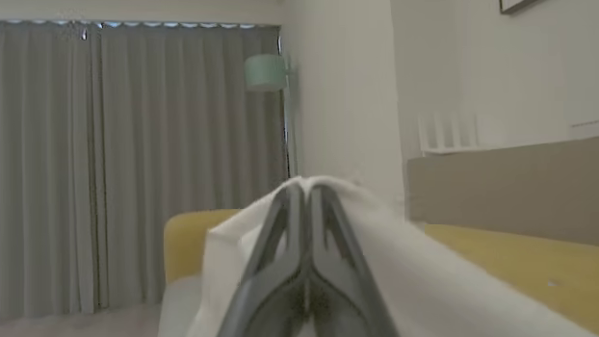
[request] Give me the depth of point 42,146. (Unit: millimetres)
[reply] 3336 millimetres
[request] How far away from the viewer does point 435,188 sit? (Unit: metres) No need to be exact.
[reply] 1.64 metres
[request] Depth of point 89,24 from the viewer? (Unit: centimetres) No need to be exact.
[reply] 349 centimetres
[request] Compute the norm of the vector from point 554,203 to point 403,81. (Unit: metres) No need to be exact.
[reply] 0.88 metres
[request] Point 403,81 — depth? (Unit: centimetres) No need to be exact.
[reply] 186 centimetres
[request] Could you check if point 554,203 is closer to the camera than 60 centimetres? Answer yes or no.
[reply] no
